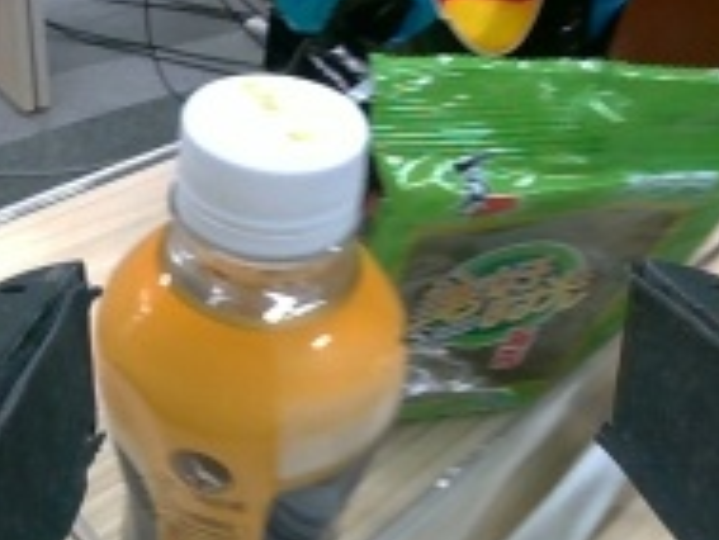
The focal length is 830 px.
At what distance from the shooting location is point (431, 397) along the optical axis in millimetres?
289

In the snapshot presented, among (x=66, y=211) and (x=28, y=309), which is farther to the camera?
(x=66, y=211)

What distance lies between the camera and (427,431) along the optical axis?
308 mm

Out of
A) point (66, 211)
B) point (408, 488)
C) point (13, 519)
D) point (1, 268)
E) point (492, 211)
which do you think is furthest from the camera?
point (66, 211)

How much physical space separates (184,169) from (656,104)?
13.2 centimetres

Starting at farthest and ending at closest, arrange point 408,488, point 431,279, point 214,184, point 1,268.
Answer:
point 1,268
point 408,488
point 431,279
point 214,184

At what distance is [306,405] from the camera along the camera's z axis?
0.444 feet

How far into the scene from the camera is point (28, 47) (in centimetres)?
151.7

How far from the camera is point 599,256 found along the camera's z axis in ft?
0.789

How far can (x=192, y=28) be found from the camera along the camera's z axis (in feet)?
6.537

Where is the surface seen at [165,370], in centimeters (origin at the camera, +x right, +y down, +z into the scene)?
(-3.2, 1.7, 13.5)

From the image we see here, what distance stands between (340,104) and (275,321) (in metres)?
0.037

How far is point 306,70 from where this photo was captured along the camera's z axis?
0.831 ft

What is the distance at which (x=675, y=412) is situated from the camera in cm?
9.2

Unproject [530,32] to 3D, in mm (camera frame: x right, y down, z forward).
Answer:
(53, -75, 265)

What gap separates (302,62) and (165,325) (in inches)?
5.45

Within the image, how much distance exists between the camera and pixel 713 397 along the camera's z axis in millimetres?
85

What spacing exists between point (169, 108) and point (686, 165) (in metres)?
1.590

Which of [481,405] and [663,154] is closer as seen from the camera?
[663,154]

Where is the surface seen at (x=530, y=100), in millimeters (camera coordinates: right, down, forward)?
(40, -40, 199)

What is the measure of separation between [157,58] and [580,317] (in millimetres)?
1750

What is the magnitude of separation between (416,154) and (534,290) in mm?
73

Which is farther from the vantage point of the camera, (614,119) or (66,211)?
(66,211)
